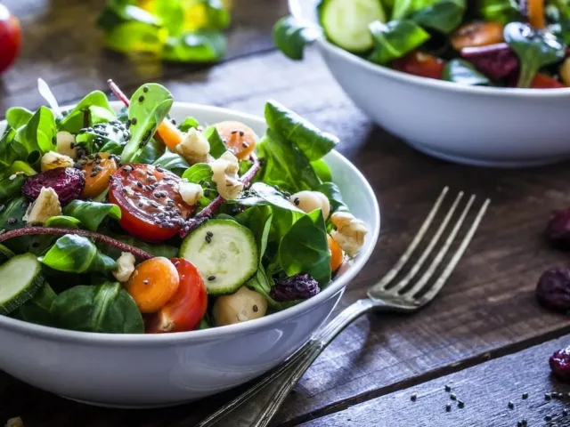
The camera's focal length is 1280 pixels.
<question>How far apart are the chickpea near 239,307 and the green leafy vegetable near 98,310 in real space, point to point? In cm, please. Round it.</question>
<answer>approximately 5 cm</answer>
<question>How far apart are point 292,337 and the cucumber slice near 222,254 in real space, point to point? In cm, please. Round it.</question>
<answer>approximately 4 cm</answer>
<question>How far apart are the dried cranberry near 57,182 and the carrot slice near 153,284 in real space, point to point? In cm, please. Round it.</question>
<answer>approximately 5 cm</answer>
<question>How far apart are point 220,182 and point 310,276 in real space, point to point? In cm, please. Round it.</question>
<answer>approximately 4 cm</answer>
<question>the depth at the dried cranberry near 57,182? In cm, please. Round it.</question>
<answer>approximately 43 cm</answer>
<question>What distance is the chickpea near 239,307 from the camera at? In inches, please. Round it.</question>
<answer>approximately 16 in</answer>
